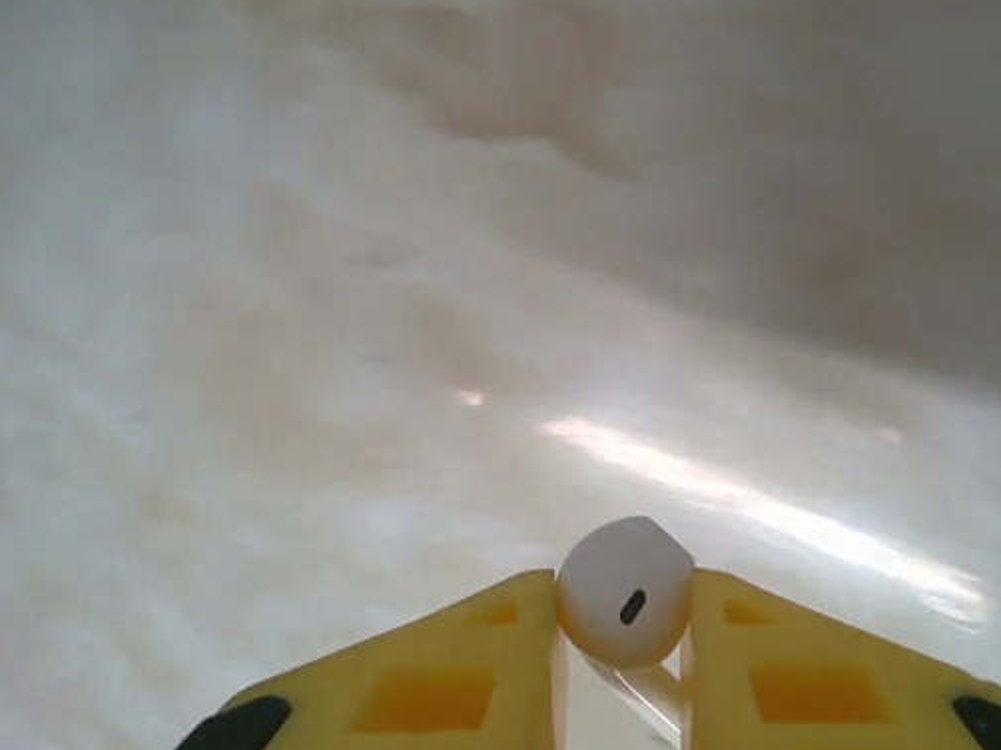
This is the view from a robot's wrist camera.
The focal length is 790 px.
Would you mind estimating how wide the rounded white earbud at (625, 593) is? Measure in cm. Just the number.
1.4
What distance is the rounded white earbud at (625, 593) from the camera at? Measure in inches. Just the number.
3.4
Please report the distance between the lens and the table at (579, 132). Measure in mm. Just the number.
127
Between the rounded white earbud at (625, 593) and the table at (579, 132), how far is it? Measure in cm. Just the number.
7.4
